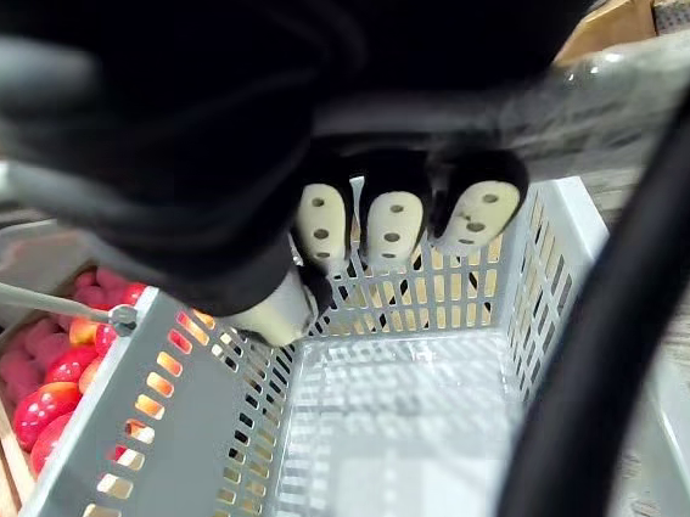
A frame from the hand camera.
Need depth of the point at (190, 354) from the camera.

That's 235 millimeters.

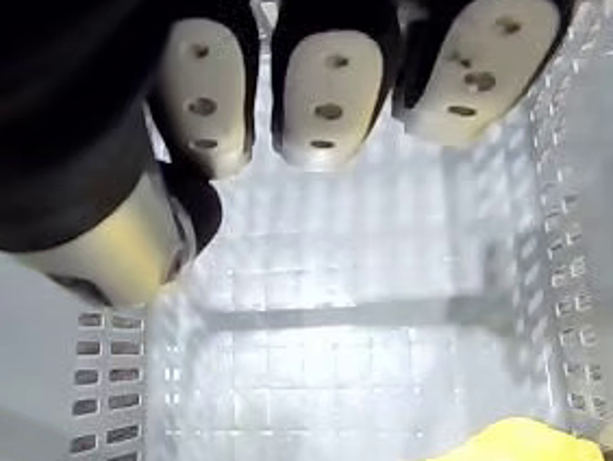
Need depth of the point at (192, 179) from the camera.

That's 107 millimeters.

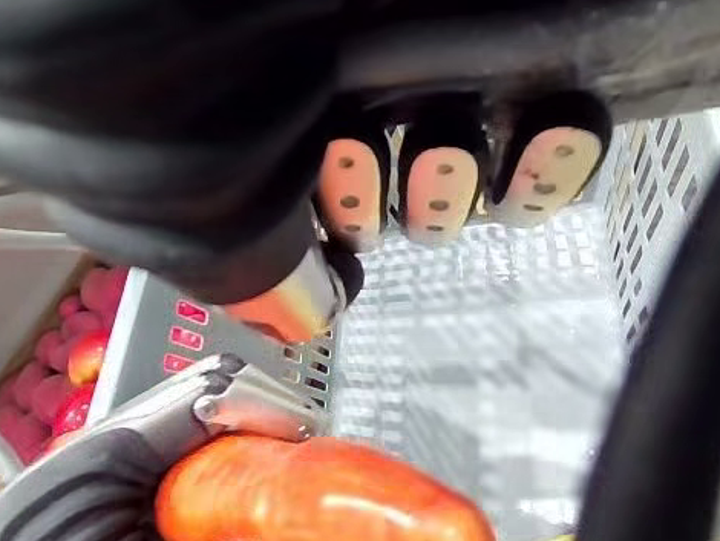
Need depth of the point at (392, 52) from the camera.

That's 72 millimeters.

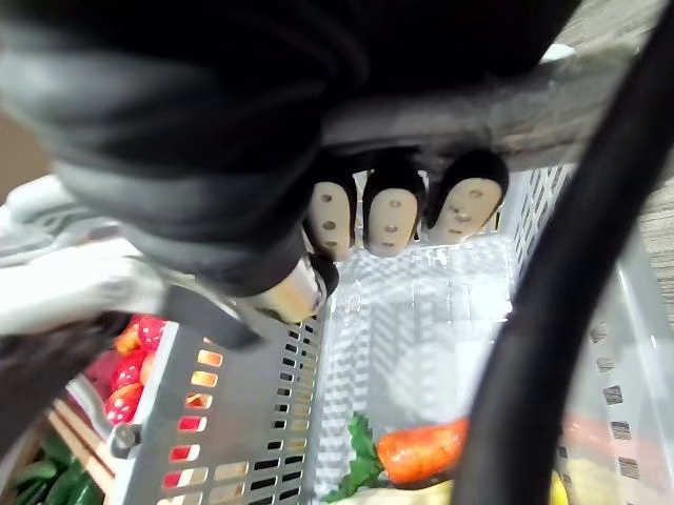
Need depth of the point at (513, 106) from the camera.

That's 69 millimeters.

